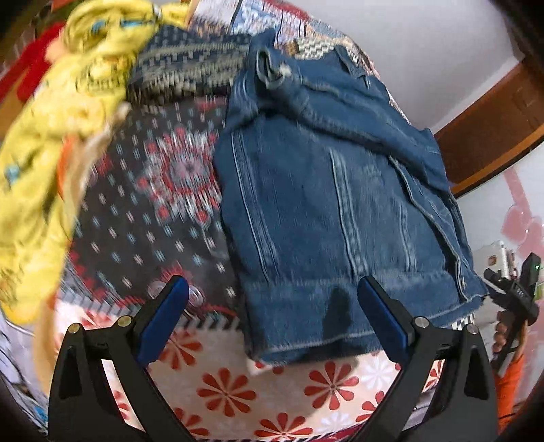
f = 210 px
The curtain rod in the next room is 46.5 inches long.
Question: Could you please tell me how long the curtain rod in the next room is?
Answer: 46.5 inches

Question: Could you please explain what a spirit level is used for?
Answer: A spirit level is used to check whether a surface is perfectly horizontal or vertical.

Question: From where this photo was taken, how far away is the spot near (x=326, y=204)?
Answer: 16.6 centimetres

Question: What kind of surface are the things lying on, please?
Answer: Patterned, patchwork-style fabric, apparently bedding

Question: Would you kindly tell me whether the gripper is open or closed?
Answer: The gripper is open, with its two dark fingers spread apart.

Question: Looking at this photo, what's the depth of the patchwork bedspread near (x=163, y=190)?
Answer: 16.3 centimetres

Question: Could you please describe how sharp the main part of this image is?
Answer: Fairly sharp and clear

